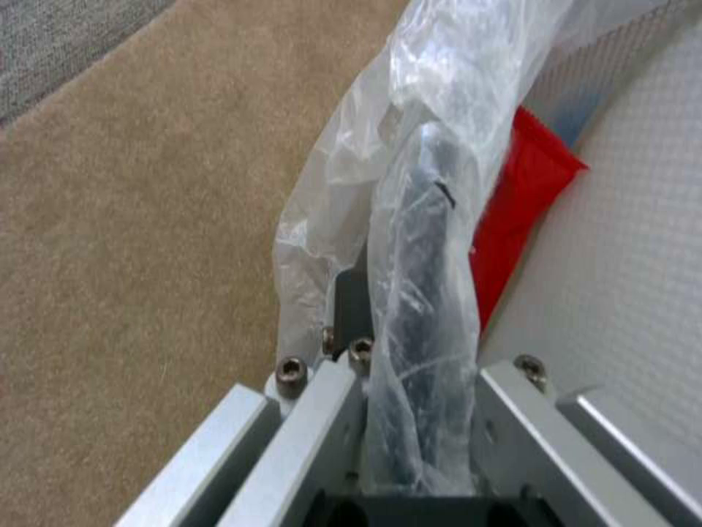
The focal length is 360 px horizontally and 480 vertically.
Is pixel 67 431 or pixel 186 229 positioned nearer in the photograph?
pixel 67 431

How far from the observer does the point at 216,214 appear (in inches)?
17.20

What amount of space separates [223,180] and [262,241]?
0.079 m

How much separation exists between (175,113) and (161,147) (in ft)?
0.159

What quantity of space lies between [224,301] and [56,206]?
18.0 centimetres

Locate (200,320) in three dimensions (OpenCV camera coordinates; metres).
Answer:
(-0.160, 0.043, 0.382)

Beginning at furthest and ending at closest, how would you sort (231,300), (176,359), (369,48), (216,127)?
(369,48) > (216,127) > (231,300) > (176,359)

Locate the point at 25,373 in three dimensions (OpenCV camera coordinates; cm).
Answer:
(-27.7, 6.9, 30.3)

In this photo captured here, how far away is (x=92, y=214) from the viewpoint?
0.374m

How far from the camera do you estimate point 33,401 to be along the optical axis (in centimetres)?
29.8

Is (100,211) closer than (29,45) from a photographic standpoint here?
Yes

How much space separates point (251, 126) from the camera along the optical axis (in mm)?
513

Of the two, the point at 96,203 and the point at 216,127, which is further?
the point at 216,127

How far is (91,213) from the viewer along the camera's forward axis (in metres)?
0.373

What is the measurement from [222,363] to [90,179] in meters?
0.210

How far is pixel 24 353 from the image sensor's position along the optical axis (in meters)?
0.308

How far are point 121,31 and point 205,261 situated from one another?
28.8cm

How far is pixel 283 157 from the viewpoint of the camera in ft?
1.699

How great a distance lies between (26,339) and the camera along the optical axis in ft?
1.022

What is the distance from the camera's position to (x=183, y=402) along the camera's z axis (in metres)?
0.346

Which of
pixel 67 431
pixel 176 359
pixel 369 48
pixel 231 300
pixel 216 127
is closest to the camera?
pixel 67 431

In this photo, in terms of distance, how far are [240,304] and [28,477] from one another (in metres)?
0.204

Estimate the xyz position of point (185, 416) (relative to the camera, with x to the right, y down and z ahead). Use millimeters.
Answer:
(-159, 108, 343)
